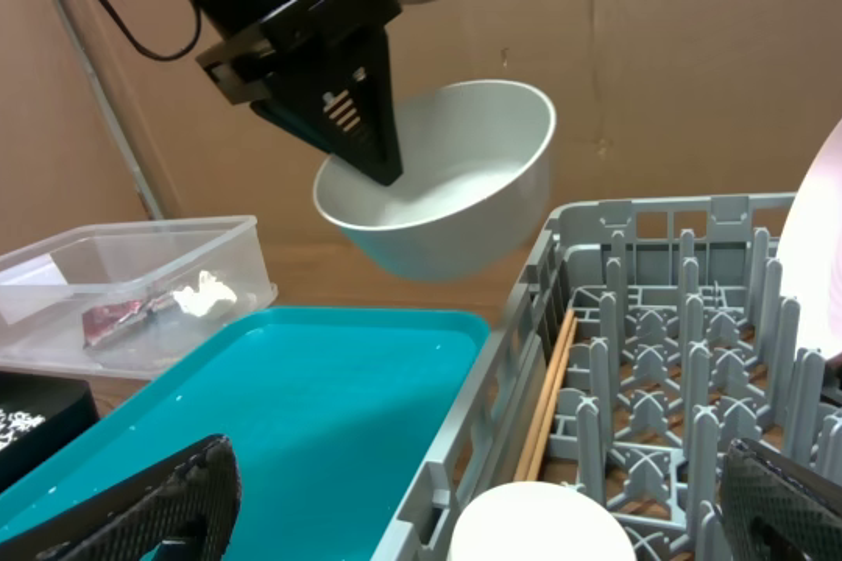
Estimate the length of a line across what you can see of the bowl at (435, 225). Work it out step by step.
Real span ≈ 11.4 cm
Edge pixels: (362, 249), (551, 103)
Apparent span = √((551 - 362)² + (249 - 103)²) = 239 px
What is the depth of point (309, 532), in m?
0.307
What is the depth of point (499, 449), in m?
0.274
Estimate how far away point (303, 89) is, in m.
0.226
